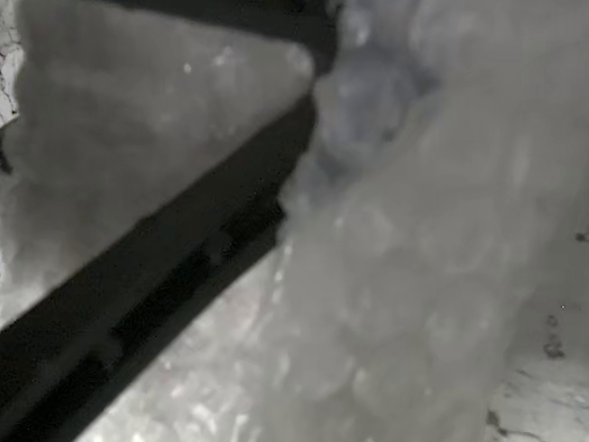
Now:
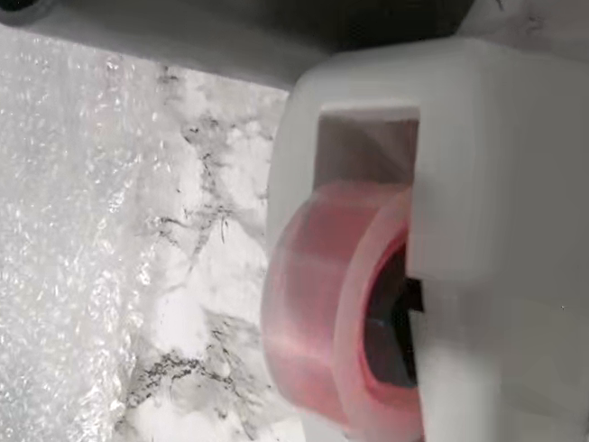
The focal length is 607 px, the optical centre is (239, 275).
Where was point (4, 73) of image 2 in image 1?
out of view
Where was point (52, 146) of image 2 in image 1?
out of view
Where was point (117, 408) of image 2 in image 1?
out of view
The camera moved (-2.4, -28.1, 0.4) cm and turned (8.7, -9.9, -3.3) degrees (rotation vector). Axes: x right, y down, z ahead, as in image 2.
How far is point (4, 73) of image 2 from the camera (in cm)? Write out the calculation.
Match in image 1: out of view, so can't triangulate
Estimated depth ≈ 35.7 cm
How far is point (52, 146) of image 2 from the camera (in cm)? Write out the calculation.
Match in image 1: out of view, so can't triangulate
Estimated depth ≈ 31.2 cm
